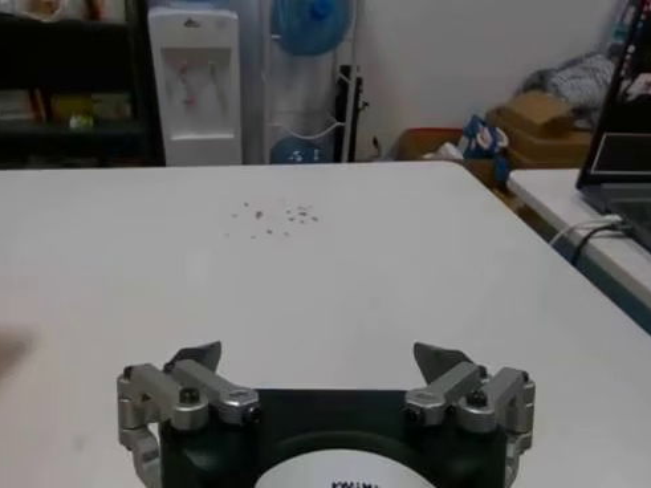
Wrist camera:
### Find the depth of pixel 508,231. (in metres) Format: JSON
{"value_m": 0.55}

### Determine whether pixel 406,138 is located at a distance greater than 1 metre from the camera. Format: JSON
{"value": true}

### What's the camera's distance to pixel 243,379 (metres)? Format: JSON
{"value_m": 0.33}

